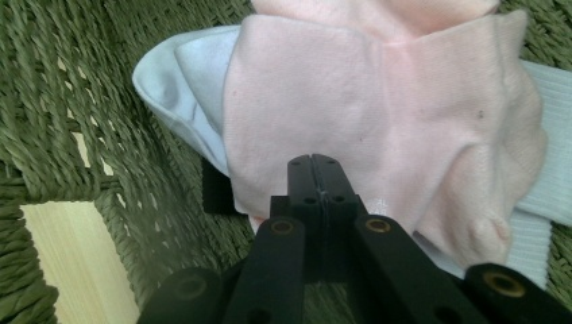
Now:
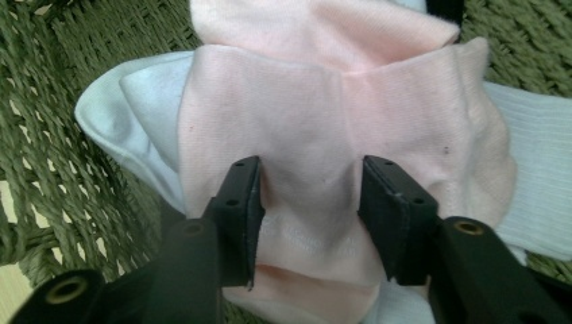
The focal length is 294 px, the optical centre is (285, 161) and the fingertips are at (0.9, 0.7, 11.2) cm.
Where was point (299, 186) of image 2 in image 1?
[337, 146]
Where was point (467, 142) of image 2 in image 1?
[501, 107]
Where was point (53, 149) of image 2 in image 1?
[112, 111]
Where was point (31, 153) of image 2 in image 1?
[97, 112]
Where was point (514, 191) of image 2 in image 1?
[543, 163]
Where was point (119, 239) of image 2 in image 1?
[166, 196]
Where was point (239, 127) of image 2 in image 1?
[277, 93]
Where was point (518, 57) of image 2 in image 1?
[555, 36]
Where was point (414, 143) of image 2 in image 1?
[449, 109]
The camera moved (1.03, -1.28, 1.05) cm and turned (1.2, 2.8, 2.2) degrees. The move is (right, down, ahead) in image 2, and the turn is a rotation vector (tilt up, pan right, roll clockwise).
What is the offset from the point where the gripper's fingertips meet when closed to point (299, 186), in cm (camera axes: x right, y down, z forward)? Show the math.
In image 1: (337, 146)
Lens distortion: small
With the camera's turn undone = (337, 146) rotated by (-1.2, -2.8, -2.2) degrees = (322, 151)
Disparity in y = 151 - 186 = -35 px
Pixels from centre = 151 - 161 = -10 px
Depth = (focal length · move down - pixels from centre · move ahead) / disparity = (294 · (-1.28) - (-10) · 1.05) / (-35) = (-376.32 - (-10.5)) / (-35) = -365.82 / (-35) = 10.5 cm
Right of the camera = (x - centre x) · depth / focal length = (299 - 285) · 10.5 / 294 = 0.5 cm
Down from the camera = (y - centre y) · depth / focal length = (186 - 161) · 10.5 / 294 = 0.9 cm
From the fingertips = (right, down, depth) - fingertips = (0.5, 0.9, 10.5) - (0.9, 0.7, 11.2) = (-0.4, 0.2, -0.7) cm
If I closed now, would that point be between the fingertips? yes
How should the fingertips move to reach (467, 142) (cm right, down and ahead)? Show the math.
In image 1: (501, 107)
Lens distortion: small
With the camera's turn undone = (501, 107) rotated by (-1.2, -2.8, -2.2) degrees = (477, 107)
Disparity in y = 107 - 142 = -35 px
Pixels from centre = 107 - 161 = -54 px
Depth = (focal length · move down - pixels from centre · move ahead) / disparity = (294 · (-1.28) - (-54) · 1.05) / (-35) = (-376.32 - (-56.7)) / (-35) = -319.62 / (-35) = 9.1 cm
Right of the camera = (x - centre x) · depth / focal length = (467 - 285) · 9.1 / 294 = 5.6 cm
Down from the camera = (y - centre y) · depth / focal length = (142 - 161) · 9.1 / 294 = -0.6 cm
From the fingertips = (right, down, depth) - fingertips = (5.6, -0.6, 9.1) - (0.9, 0.7, 11.2) = (4.7, -1.3, -2.1) cm
If I closed now, would that point be between the fingertips? no
